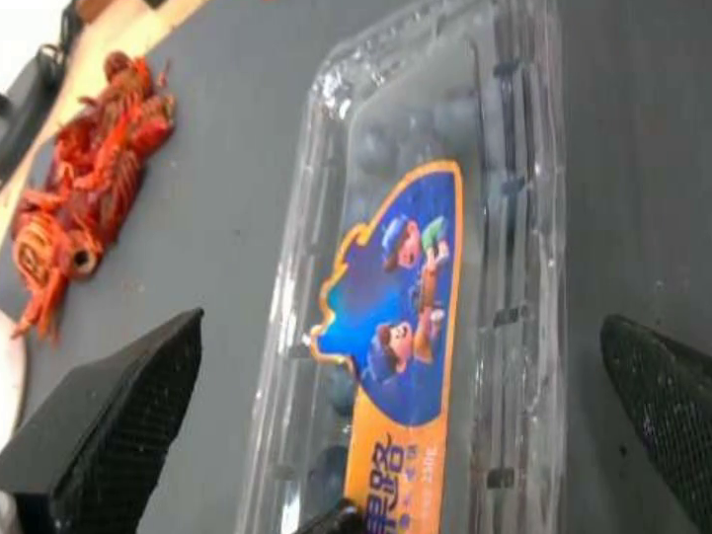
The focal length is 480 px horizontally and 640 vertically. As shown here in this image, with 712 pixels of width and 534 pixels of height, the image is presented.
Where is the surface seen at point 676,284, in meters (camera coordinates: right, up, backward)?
(0.095, -0.004, -0.140)

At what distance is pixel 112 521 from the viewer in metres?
0.078

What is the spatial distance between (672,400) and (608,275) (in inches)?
2.57

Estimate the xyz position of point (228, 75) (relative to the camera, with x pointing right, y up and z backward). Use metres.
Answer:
(-0.094, 0.106, -0.365)

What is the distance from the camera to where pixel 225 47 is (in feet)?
1.270

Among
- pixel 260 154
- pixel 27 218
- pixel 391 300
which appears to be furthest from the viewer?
pixel 27 218

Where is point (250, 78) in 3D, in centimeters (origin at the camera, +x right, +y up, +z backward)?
(-7.4, 9.8, -34.3)

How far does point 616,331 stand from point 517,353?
0.043m

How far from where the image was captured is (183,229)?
0.320 m

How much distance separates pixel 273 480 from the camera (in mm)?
200

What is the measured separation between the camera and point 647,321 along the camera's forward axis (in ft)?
0.461

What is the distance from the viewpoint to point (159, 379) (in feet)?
0.315

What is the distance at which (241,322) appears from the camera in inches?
9.83

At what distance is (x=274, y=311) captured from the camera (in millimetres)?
237

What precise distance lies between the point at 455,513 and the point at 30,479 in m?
0.113

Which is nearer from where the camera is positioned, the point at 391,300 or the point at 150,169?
the point at 391,300

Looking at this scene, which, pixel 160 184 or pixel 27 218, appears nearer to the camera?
pixel 160 184

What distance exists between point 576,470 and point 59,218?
41.4cm

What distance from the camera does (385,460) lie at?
142 mm

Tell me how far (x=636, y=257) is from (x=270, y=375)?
0.153 meters

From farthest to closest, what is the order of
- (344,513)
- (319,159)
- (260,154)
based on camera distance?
(260,154) > (319,159) > (344,513)

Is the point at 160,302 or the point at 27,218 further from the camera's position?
the point at 27,218

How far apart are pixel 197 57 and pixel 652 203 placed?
0.364m
